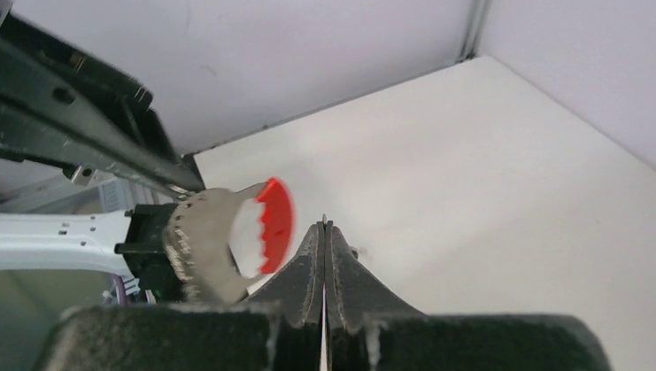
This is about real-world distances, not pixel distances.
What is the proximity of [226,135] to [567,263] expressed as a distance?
64.4 centimetres

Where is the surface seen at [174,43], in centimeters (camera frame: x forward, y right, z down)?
(61.7, -24.8, -22.9)

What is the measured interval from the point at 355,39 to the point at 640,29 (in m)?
0.476

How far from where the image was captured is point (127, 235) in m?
0.420

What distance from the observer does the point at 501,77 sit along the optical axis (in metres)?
0.837

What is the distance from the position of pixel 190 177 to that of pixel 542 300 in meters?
0.497

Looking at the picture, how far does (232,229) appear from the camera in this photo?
0.780 feet

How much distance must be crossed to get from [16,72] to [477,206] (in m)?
0.591

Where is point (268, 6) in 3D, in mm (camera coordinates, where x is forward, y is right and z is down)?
(648, -101, -303)

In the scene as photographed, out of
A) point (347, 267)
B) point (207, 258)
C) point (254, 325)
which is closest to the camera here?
point (254, 325)

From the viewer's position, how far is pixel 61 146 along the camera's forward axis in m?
0.195

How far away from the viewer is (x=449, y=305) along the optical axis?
1.672 feet

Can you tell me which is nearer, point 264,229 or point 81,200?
point 264,229

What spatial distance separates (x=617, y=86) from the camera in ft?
2.188

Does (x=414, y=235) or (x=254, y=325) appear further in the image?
(x=414, y=235)

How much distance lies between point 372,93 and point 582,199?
18.94 inches

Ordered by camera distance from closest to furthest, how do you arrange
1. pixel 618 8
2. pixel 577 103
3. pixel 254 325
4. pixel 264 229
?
pixel 254 325, pixel 264 229, pixel 618 8, pixel 577 103

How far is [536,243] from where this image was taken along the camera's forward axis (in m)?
0.569

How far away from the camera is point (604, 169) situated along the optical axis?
65.9 cm

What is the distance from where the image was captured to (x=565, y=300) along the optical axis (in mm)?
510

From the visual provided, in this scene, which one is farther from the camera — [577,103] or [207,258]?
[577,103]

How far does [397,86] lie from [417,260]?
0.423 meters

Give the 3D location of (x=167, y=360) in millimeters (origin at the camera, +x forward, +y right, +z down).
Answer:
(30, -13, 14)
